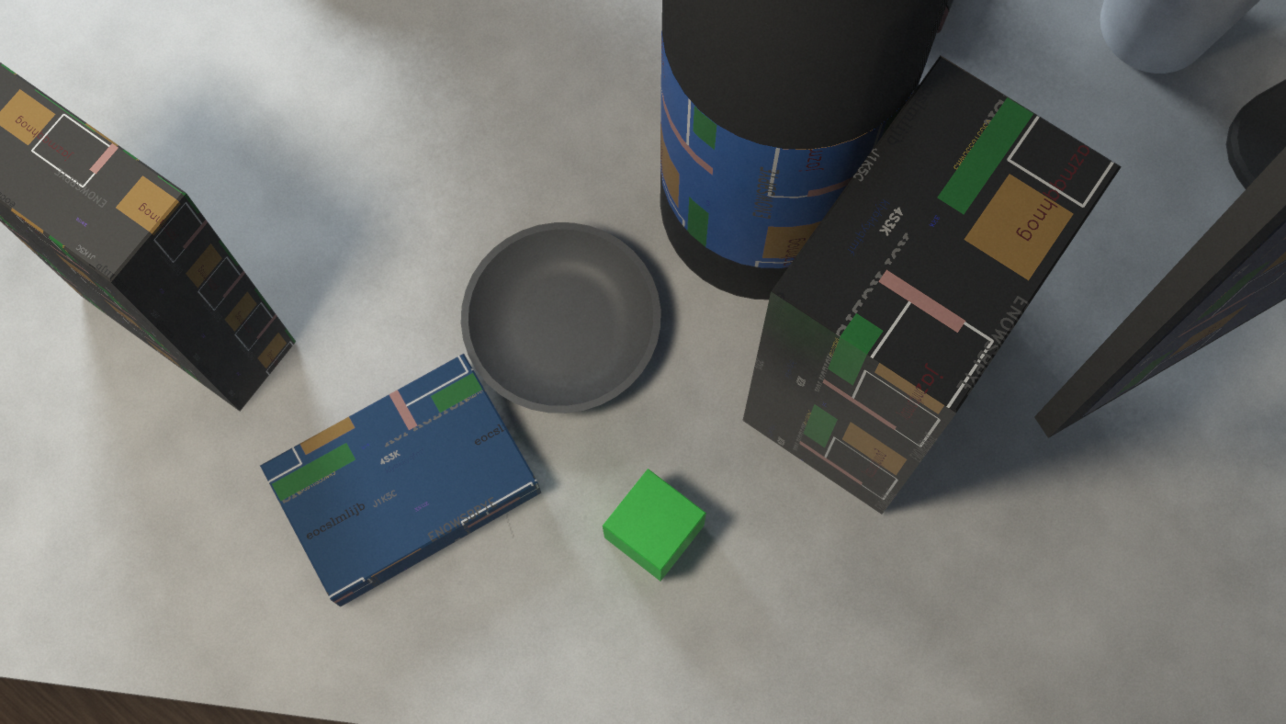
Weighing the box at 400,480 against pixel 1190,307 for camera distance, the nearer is pixel 1190,307.
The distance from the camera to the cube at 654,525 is 616 millimetres.
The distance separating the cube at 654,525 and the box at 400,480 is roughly 100 millimetres.
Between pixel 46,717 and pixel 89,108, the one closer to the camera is pixel 89,108.
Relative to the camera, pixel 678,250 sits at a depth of 670 millimetres.
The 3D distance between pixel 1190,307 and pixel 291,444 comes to 380 millimetres.
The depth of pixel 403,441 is 633 millimetres.
